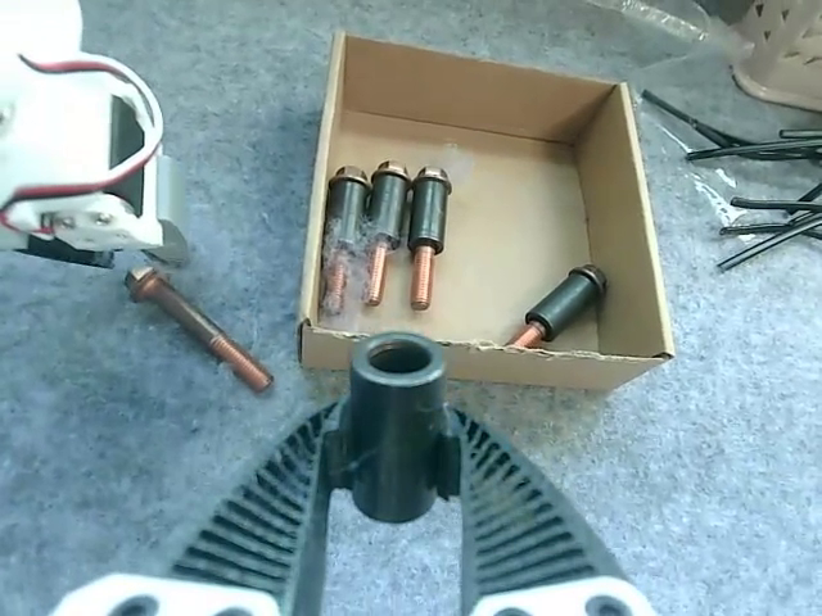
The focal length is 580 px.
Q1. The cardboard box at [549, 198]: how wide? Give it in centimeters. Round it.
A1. 15 cm

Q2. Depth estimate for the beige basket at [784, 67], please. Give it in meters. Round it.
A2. 0.38 m

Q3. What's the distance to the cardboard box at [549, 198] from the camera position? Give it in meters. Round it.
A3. 0.32 m

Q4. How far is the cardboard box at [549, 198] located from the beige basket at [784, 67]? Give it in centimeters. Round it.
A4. 20 cm

